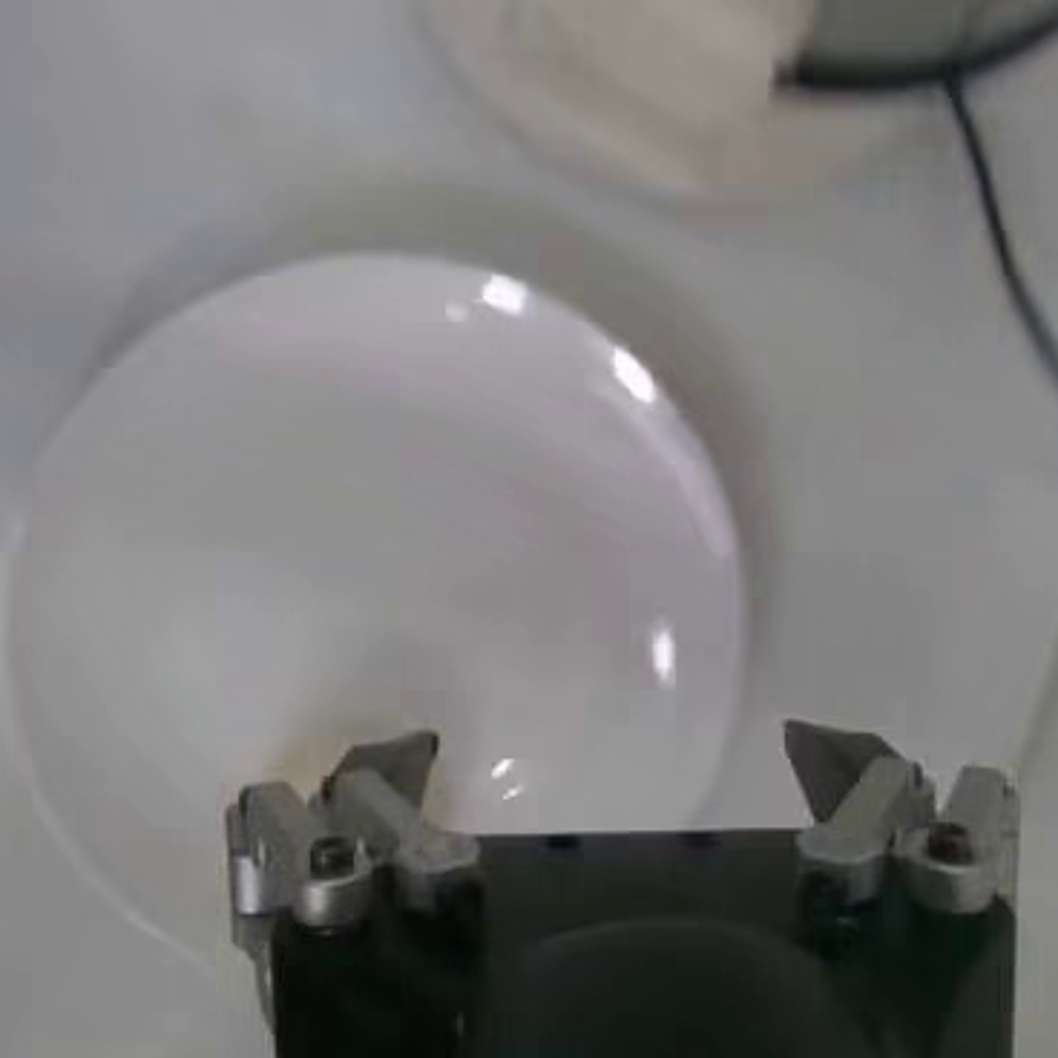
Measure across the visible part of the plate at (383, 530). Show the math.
Physical size ≈ 31.7 cm
Edge pixels: (14, 697), (715, 472)
Size in pixels = √((715 - 14)² + (697 - 472)²) = 736 px
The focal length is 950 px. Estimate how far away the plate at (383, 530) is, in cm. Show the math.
Depth = focal length × physical size / size in pixels = 950 × 31.7 / 736 = 40.9 cm
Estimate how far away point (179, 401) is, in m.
0.40
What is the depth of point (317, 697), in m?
0.43
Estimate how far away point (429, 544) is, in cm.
43.5
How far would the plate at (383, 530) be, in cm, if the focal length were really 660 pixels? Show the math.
Depth = focal length × physical size / size in pixels = 660 × 31.7 / 736 = 28.4 cm
